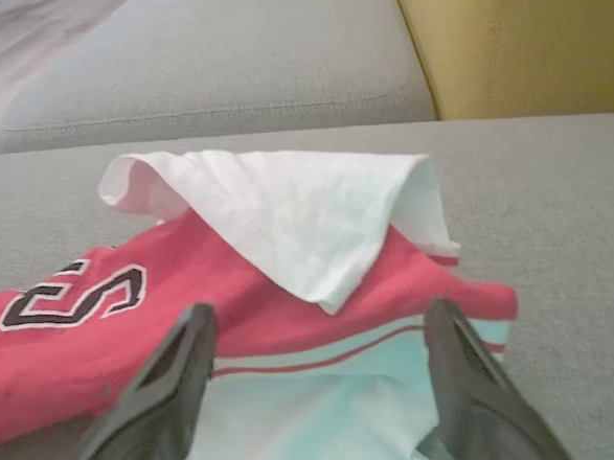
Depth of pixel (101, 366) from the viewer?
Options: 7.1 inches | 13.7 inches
7.1 inches
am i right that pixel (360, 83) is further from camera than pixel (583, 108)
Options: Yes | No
Yes
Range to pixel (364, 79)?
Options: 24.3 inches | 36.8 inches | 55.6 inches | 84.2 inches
24.3 inches
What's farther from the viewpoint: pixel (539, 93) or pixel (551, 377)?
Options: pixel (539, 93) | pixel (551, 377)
pixel (539, 93)
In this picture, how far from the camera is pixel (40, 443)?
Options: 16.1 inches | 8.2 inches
8.2 inches
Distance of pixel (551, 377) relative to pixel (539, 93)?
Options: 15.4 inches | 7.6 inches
15.4 inches
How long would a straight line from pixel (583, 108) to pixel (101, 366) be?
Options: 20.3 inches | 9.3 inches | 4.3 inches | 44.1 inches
20.3 inches
